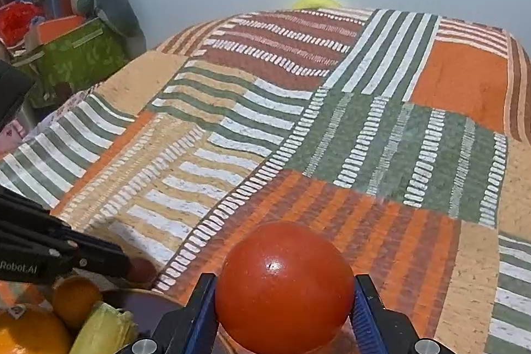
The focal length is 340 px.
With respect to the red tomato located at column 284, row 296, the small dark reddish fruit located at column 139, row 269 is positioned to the left in the frame.
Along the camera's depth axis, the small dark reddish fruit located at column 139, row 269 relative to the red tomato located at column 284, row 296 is farther.
